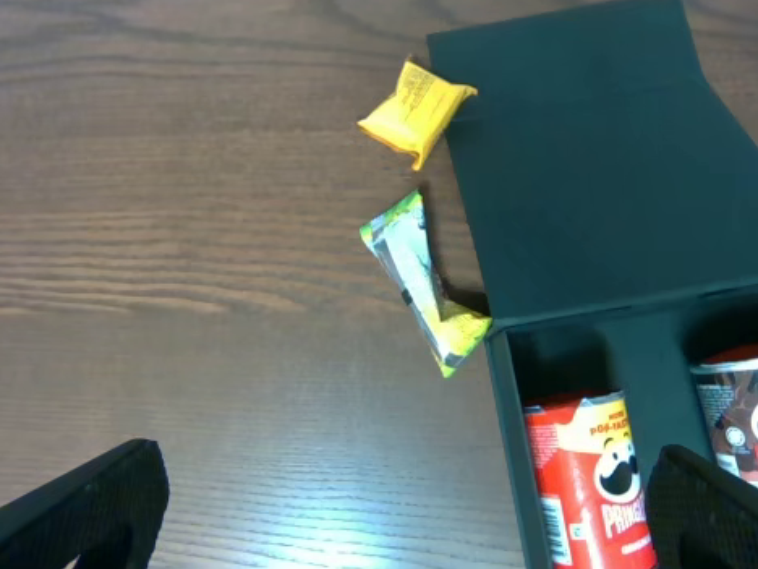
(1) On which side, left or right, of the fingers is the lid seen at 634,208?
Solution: right
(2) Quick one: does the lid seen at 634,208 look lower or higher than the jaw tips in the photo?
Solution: higher
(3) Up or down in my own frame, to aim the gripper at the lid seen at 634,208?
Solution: down
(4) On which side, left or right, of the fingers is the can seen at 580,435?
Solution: right
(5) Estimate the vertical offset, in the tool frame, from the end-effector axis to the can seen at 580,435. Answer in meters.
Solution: down: 0.135
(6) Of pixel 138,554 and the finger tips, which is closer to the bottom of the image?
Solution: pixel 138,554
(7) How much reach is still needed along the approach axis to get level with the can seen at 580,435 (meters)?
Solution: 0.159
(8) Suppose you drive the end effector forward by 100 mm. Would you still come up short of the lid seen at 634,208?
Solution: yes
